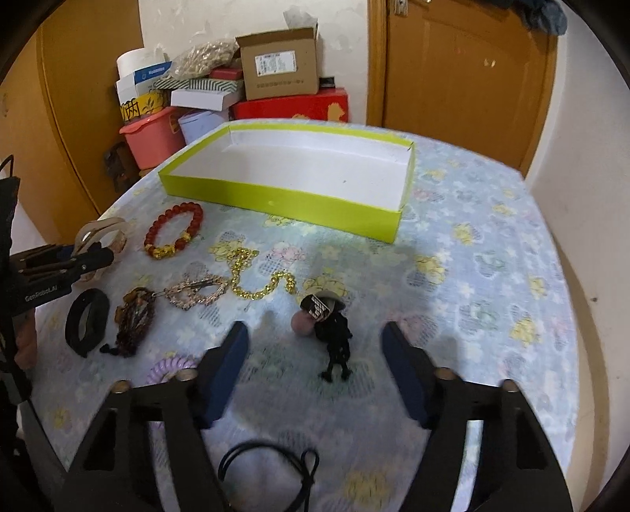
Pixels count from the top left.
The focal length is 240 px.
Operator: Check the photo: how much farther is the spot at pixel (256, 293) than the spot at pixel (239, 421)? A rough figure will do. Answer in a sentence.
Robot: With the spot at pixel (239, 421) set to zero depth, the spot at pixel (256, 293) sits at 5 centimeters.
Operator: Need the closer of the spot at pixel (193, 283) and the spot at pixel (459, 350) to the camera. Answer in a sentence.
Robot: The nearer to the camera, of the spot at pixel (193, 283) and the spot at pixel (459, 350), is the spot at pixel (459, 350).
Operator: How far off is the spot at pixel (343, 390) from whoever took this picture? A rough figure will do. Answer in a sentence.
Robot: Looking through the camera, the spot at pixel (343, 390) is about 12 centimeters away.
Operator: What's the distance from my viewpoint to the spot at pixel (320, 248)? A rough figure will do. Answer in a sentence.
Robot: Along the camera's viewing axis, the spot at pixel (320, 248) is 19 centimeters out.
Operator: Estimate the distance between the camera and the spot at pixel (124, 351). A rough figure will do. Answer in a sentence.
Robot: The z-distance from the camera to the spot at pixel (124, 351) is 12 centimeters.
